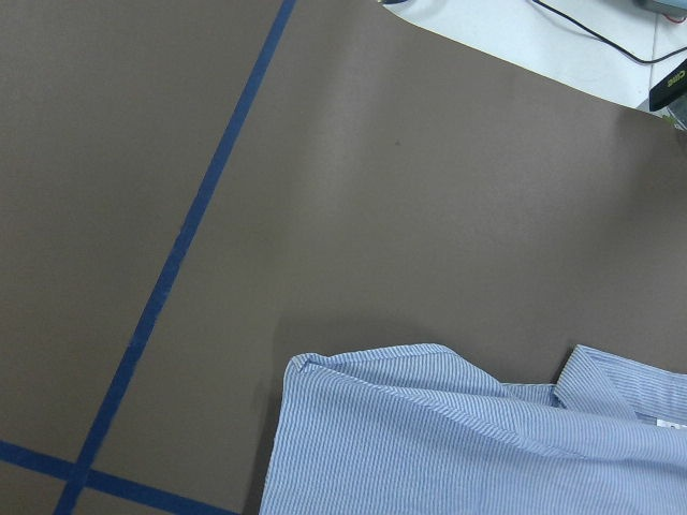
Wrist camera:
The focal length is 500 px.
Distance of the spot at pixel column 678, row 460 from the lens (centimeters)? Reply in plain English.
It's 35.8 cm away.

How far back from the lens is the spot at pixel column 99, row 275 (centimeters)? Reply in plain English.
32.1 cm or so.

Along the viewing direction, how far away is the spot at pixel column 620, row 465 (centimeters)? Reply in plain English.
Roughly 34.7 cm from the viewpoint.

